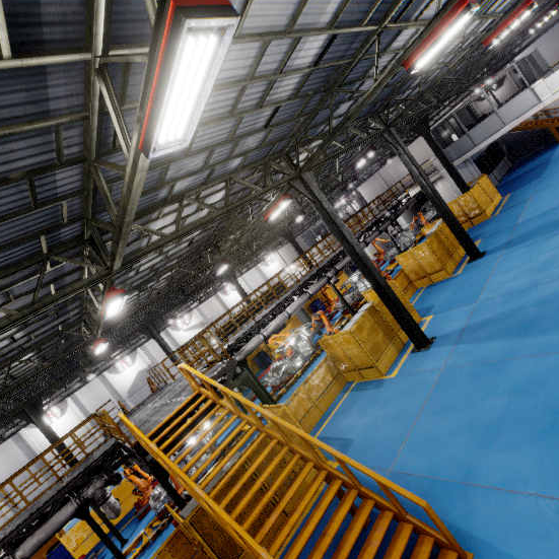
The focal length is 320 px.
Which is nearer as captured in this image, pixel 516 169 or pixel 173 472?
pixel 173 472

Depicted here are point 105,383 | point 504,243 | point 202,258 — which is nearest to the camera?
point 504,243

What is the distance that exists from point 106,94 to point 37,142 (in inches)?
52.3

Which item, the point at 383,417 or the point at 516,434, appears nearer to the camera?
the point at 516,434

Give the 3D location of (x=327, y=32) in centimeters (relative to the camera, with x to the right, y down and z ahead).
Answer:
(99, -519, 718)

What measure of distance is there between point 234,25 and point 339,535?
30.6 ft

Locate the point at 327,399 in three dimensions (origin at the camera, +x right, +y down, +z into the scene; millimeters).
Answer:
(1936, 4942, 13153)

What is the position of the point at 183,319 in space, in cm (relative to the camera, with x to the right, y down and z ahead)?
(-1180, 491, 3901)

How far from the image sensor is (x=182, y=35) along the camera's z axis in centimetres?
259

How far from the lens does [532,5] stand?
11909 mm

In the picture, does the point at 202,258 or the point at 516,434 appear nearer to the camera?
the point at 516,434

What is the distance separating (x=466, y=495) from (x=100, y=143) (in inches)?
360

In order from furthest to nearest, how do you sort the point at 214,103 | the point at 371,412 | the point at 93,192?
the point at 371,412 → the point at 214,103 → the point at 93,192

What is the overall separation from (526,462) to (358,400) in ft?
20.5

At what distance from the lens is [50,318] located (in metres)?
11.2

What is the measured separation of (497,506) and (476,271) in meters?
12.2

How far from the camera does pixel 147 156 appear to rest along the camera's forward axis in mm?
3710

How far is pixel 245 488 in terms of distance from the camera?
8.45 metres

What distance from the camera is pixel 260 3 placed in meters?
5.22

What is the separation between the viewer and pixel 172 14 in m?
2.54

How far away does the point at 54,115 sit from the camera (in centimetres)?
436

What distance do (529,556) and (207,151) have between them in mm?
9930

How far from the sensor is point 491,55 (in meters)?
19.1
